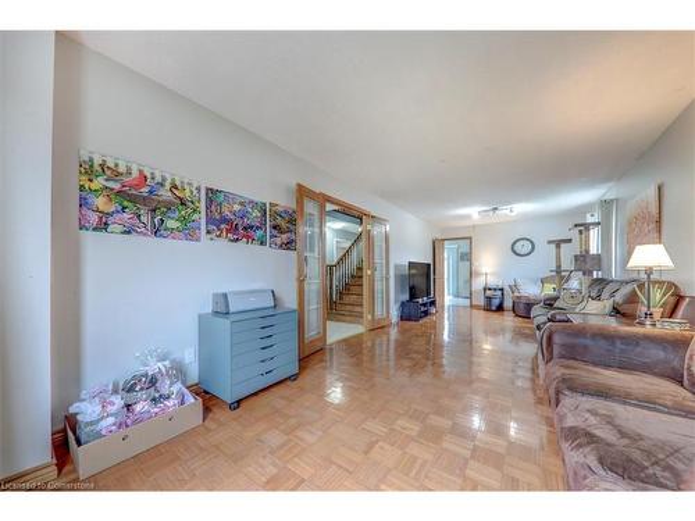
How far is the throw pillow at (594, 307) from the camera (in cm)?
265.4
